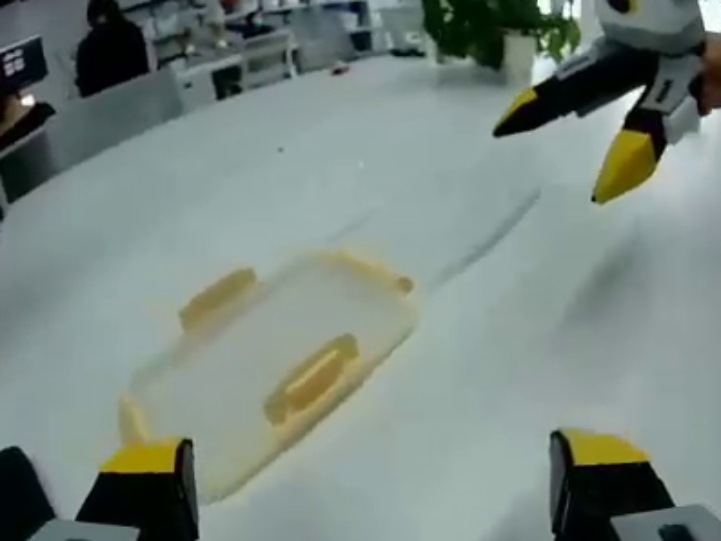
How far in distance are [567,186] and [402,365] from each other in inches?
10.68

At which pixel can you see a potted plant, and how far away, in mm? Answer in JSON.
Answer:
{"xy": [482, 15], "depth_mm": 640}

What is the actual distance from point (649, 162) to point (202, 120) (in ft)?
2.854

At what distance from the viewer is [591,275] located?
0.243 meters

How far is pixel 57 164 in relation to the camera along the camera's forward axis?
810 mm

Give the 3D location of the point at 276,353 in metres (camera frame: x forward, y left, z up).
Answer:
(0.226, 0.050, -0.050)

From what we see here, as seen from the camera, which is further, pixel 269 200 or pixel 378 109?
pixel 378 109

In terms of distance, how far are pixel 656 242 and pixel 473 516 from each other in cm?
27.1

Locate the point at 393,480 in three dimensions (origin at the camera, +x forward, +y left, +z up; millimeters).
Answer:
(157, -14, -96)

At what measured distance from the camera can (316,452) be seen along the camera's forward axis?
17.3cm

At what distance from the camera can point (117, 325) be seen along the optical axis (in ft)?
0.856

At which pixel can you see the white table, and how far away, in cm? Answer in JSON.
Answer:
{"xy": [509, 296], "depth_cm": 24.0}

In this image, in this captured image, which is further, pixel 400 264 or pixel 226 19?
pixel 226 19

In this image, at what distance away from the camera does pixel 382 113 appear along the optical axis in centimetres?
60.8

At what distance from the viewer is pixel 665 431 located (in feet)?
0.463

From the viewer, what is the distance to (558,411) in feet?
0.556

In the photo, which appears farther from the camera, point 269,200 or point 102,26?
point 102,26

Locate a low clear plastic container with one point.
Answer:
(269, 365)

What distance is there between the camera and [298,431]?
177mm

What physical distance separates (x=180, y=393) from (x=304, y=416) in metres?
0.086
